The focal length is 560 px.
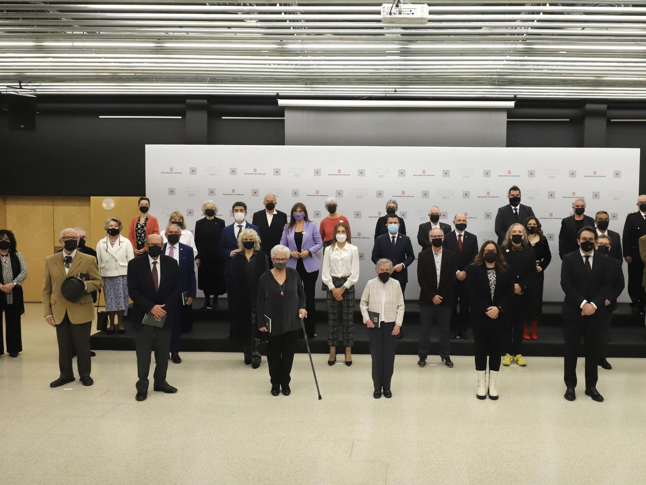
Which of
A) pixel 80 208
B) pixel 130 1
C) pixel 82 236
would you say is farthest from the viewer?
pixel 80 208

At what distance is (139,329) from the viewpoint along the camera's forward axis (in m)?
5.73

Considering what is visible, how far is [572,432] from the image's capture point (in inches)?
181

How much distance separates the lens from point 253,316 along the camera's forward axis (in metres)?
6.54

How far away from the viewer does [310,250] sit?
24.2 feet

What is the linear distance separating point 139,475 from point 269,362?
1854 millimetres

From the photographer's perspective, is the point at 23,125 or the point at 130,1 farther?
the point at 23,125

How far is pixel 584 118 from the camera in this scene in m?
9.97

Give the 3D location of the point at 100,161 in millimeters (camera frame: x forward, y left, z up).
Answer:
(11343, 4249, 1562)

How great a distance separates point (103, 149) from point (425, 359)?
7830mm

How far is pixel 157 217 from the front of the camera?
979cm

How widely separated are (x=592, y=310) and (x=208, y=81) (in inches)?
275

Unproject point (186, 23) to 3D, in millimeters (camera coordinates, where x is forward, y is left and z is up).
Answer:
(6252, 1451, 2360)

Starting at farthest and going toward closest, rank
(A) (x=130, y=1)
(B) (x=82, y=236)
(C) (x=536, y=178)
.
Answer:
(C) (x=536, y=178), (B) (x=82, y=236), (A) (x=130, y=1)

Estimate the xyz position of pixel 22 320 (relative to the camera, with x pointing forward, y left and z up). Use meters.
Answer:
(9.96, 4.97, -1.30)

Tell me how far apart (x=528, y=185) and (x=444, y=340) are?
11.8 ft

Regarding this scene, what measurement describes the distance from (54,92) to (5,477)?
8244 millimetres

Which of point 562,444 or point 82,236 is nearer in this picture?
point 562,444

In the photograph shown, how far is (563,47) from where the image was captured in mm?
6595

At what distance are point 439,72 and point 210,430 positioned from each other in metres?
5.80

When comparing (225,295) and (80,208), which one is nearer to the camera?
(225,295)

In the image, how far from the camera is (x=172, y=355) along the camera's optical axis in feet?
23.2

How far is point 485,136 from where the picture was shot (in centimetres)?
959
